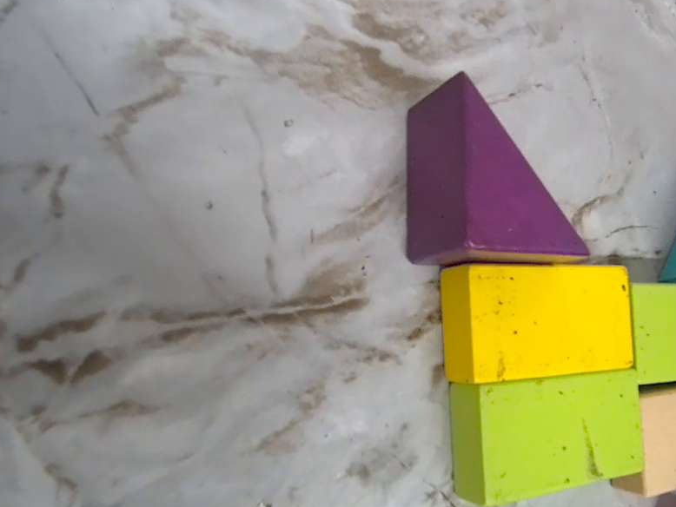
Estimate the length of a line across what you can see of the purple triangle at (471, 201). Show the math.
Actual span ≈ 3.8 cm
Edge pixels: (406, 247), (527, 163)
Span in the image = sqrt((527 - 406)^2 + (247 - 163)^2) = 147 px
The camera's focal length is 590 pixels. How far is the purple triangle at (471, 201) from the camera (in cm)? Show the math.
Depth = focal length * actual span / span in the image = 590 * 3.8 / 147 = 15.3 cm
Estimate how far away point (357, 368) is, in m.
0.153
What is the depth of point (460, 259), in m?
0.155
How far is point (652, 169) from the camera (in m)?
0.215
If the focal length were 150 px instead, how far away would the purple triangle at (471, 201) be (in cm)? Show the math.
Depth = focal length * actual span / span in the image = 150 * 3.8 / 147 = 3.9 cm
